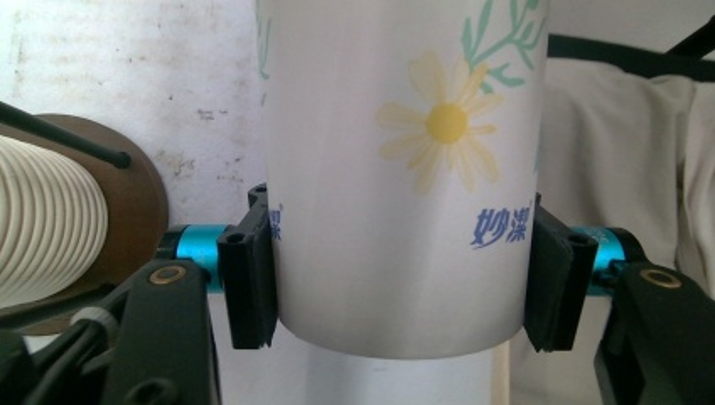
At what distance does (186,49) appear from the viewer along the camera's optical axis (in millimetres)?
201

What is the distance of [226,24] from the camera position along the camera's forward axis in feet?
0.673

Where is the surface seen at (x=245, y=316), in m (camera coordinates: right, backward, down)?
(-0.021, -0.067, 0.021)

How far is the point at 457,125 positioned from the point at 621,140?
0.382 metres

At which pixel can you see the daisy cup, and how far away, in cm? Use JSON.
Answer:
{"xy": [403, 169], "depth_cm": 5.4}

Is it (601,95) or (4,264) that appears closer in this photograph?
(4,264)

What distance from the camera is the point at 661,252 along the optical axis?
329mm

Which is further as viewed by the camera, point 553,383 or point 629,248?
point 553,383

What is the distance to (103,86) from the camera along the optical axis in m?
0.195

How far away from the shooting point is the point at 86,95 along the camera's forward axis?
0.637 ft

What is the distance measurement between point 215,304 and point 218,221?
4.3 centimetres

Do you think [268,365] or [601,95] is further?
[601,95]

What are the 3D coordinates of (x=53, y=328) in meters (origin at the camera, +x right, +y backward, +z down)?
(-0.144, -0.172, 0.060)

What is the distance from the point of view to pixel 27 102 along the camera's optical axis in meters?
0.191

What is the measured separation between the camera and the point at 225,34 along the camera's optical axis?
204mm

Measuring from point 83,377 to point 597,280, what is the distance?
0.289ft

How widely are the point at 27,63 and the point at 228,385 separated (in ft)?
0.656

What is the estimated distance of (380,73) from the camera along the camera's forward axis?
5.2 cm
